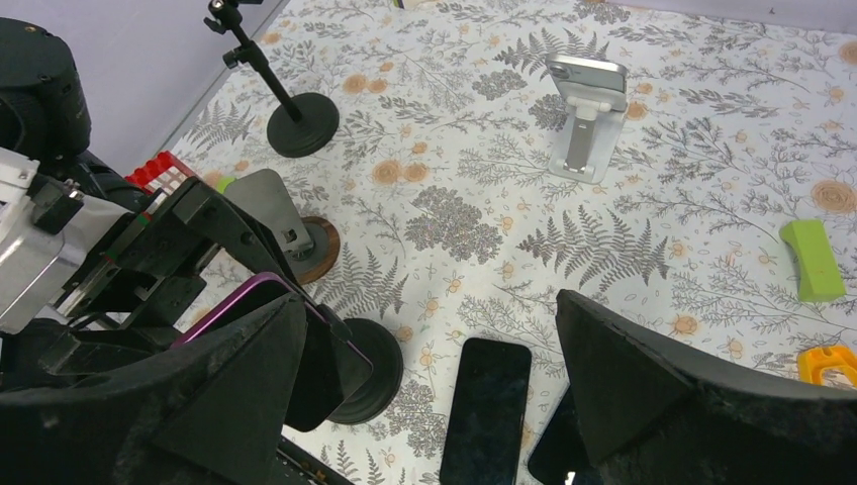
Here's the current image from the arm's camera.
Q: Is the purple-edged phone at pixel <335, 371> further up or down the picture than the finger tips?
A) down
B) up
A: A
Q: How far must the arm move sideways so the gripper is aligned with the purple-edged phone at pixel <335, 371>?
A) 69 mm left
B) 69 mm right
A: A
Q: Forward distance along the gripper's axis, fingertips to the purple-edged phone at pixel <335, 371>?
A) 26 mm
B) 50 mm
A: B
